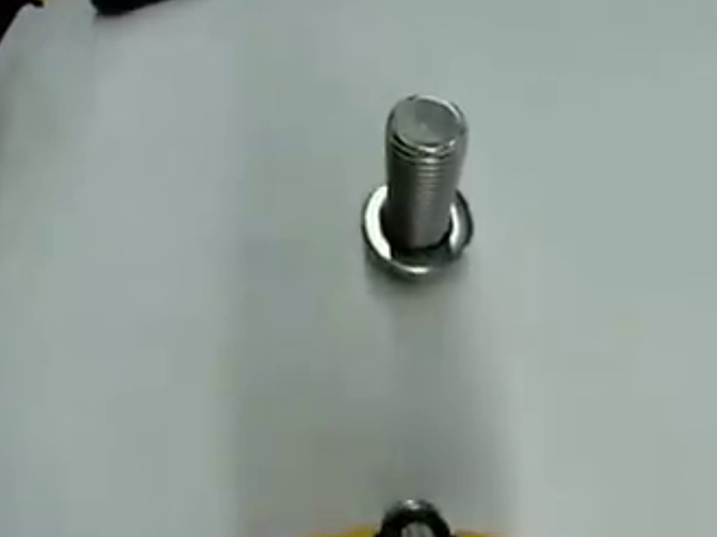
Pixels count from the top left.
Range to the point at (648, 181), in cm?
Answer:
about 16.8 cm
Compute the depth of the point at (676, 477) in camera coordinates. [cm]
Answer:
about 12.3 cm
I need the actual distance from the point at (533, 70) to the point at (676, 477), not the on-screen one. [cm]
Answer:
about 18.4 cm
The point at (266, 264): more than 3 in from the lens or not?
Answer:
yes
